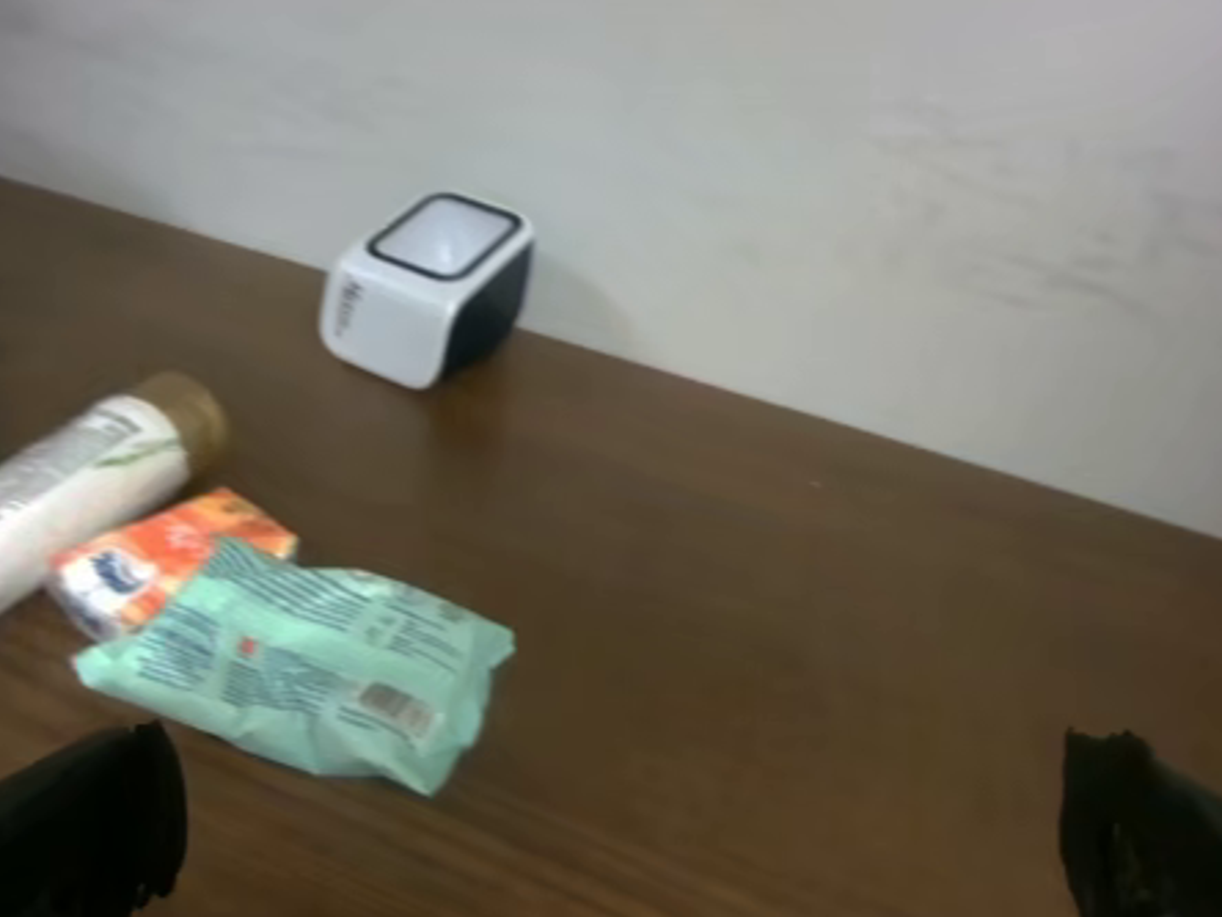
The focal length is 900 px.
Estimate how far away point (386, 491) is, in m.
0.440
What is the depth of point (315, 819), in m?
0.275
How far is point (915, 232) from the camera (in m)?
0.545
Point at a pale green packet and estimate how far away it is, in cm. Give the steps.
Pixel: (320, 665)
Opposite edges: (165, 607), (480, 725)
Size in the image = √((480 - 165)² + (725 - 607)²) = 336 px
Real size ≈ 10.9 cm
Depth = focal length × real size / size in the image = 900 × 10.9 / 336 = 29.2 cm
